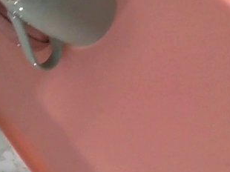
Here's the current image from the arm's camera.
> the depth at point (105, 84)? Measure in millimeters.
304
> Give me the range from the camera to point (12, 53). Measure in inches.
14.3
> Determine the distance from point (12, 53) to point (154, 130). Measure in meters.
0.203
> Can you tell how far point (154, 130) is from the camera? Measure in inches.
10.9
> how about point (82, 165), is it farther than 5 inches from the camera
Yes
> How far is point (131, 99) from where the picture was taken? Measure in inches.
11.4
